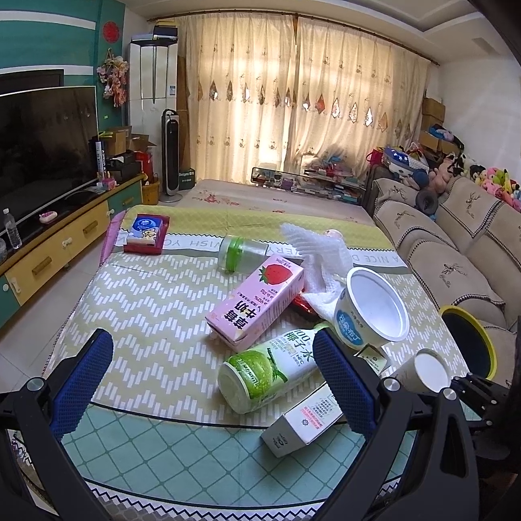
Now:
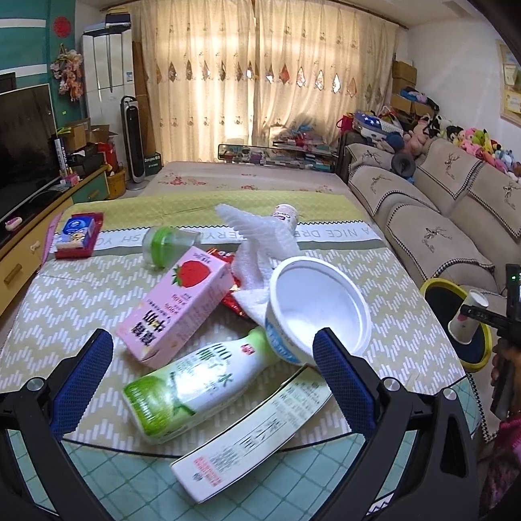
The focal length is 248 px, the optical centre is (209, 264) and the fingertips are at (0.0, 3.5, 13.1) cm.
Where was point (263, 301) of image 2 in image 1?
[330, 301]
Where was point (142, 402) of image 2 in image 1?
[248, 370]
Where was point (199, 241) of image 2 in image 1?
[267, 252]
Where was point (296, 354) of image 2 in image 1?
[363, 335]
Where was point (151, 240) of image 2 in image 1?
[227, 246]
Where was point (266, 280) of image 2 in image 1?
[328, 286]
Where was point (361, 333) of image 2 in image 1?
[401, 331]
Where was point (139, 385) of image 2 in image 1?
[243, 357]
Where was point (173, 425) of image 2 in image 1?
[271, 391]
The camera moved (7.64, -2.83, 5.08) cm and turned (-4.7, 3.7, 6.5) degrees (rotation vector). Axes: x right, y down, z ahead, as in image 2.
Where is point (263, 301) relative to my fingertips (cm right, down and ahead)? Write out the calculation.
In image 1: (330, 301)
Lens distortion: too large to triangulate
Depth by eye ≈ 23.0 cm
Right of the camera ≈ 5.2 cm
Down from the camera ≈ 3.5 cm
Offset = (right, down, depth) − fingertips = (5.2, 3.5, 23.0) − (0.0, 3.5, 13.1) = (5.2, 0.0, 9.9) cm
Would the fingertips close on that exact spot? no
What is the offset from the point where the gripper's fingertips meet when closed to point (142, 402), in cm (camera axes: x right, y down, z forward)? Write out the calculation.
In image 1: (248, 370)
Lens distortion: too large to triangulate
Depth by eye ≈ 15.2 cm
Right of the camera ≈ -4.8 cm
Down from the camera ≈ 9.8 cm
Offset = (right, down, depth) − fingertips = (-4.8, 9.8, 15.2) − (0.0, 3.5, 13.1) = (-4.8, 6.3, 2.1) cm
Would the fingertips close on that exact spot? no
